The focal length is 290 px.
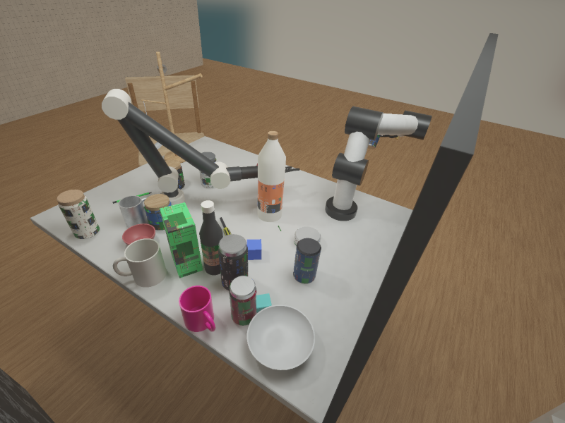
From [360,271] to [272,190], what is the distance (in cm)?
36.8

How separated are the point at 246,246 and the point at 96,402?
1055 millimetres

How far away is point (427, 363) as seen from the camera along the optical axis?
1.385m

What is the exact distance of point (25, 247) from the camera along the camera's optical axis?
1.801 metres

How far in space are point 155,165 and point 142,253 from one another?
1.003ft

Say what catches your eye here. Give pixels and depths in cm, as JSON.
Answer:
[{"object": "bottle", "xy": [270, 179], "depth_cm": 91.8}, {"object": "jar", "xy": [78, 213], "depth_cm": 85.3}, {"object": "mug", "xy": [195, 302], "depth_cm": 73.6}, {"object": "box", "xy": [182, 239], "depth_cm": 74.3}]

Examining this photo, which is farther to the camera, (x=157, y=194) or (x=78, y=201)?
(x=157, y=194)

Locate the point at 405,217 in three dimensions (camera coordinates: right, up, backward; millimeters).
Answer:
(460, -22, -1095)

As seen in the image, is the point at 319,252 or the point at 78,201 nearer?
the point at 319,252

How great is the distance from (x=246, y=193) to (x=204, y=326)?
577mm

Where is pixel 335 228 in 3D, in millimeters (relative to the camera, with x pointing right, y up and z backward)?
(183, -60, -1021)

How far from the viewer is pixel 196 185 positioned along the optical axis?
1.181m

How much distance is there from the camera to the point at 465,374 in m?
1.357

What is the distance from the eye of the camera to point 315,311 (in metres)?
0.761

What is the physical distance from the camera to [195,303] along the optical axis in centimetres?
73.8

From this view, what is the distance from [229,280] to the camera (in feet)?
2.496

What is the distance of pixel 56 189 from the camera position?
2.270 metres

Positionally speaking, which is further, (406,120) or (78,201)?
(406,120)
